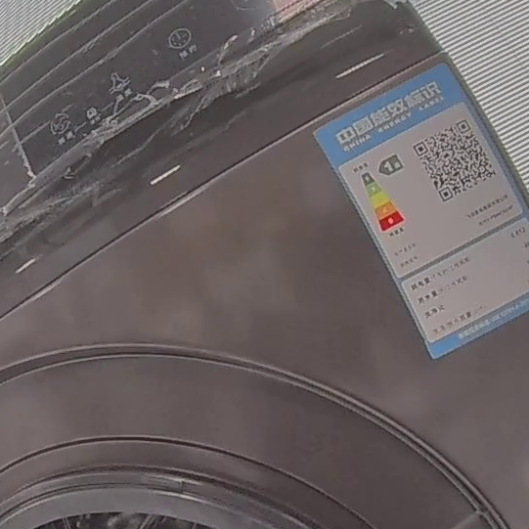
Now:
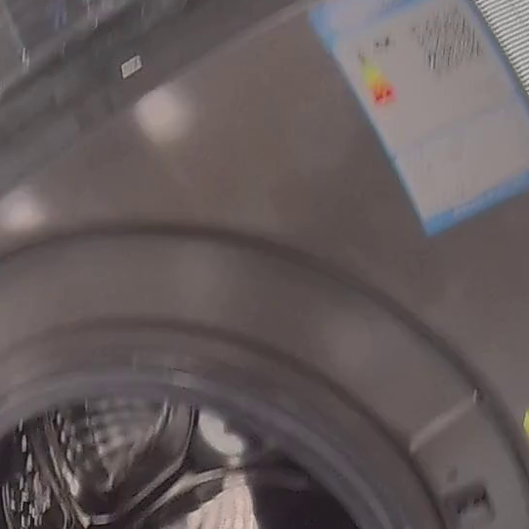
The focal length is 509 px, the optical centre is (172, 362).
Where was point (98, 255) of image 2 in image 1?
[105, 375]
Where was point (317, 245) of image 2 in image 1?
[322, 373]
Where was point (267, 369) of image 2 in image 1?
[273, 487]
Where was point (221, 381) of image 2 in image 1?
[226, 502]
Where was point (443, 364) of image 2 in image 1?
[447, 483]
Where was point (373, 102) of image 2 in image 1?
[378, 226]
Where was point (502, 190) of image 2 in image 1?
[507, 314]
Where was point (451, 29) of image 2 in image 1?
[458, 147]
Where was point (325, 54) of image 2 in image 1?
[330, 179]
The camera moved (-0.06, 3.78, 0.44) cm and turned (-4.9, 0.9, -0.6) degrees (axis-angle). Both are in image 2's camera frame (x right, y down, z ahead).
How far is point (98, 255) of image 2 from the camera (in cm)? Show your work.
Match in image 1: (105, 375)
Lens distortion: small
Corrected for the turn = (105, 375) rotated by (4.9, -0.9, 0.6) degrees = (97, 331)
Shift in y = 331 - 255 = 76 px
Pixels from centre = 331 - 362 = -31 px
Depth = (focal length * move down - pixels from centre * move ahead) / shift = (509 * 3.78 - (-31) * 0.44) / 76 = (1924.02 - (-13.64)) / 76 = 1937.66 / 76 = 25.5 cm
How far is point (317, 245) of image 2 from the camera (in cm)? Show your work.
Match in image 1: (322, 373)
Lens distortion: small
Corrected for the turn = (322, 373) rotated by (4.9, -0.9, 0.6) degrees = (314, 331)
Shift in y = 331 - 245 = 86 px
Pixels from centre = 331 - 362 = -31 px
Depth = (focal length * move down - pixels from centre * move ahead) / shift = (509 * 3.78 - (-31) * 0.44) / 86 = (1924.02 - (-13.64)) / 86 = 1937.66 / 86 = 22.5 cm
